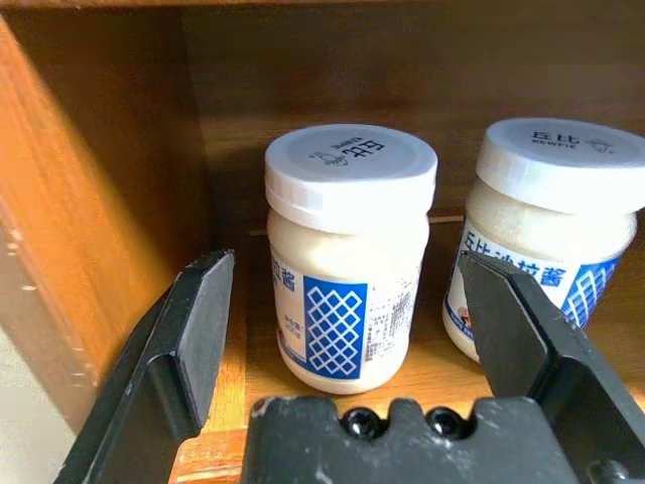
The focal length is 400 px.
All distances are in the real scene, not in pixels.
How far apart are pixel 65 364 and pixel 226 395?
0.318 feet

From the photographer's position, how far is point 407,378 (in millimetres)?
173

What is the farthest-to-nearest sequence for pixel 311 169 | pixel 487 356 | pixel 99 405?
pixel 311 169 → pixel 487 356 → pixel 99 405

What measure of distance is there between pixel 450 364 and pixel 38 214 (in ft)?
0.550

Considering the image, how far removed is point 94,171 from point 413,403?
0.288ft

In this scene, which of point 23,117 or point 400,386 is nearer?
point 23,117

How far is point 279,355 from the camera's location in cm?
18.7

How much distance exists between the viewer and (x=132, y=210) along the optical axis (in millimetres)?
115

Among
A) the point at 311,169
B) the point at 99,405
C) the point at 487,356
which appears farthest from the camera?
the point at 311,169

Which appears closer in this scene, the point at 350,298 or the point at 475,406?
the point at 475,406

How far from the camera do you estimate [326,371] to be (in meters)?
0.159

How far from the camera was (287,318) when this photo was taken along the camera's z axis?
158 mm

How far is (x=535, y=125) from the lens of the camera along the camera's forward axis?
0.536 ft

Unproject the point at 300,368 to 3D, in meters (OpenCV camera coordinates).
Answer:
(-0.009, 0.054, 0.166)

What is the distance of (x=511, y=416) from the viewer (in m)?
0.060

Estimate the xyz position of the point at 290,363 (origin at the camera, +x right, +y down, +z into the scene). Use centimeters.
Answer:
(-1.4, 5.3, 17.2)

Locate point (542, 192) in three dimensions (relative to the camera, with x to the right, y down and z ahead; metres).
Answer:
(0.075, -0.017, 0.132)

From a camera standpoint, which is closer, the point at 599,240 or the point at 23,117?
the point at 23,117

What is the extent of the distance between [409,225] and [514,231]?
0.046m

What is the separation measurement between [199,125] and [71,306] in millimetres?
184

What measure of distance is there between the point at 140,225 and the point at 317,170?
5.8cm

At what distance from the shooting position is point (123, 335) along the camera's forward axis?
3.65 inches

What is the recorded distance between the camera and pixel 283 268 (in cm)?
14.4
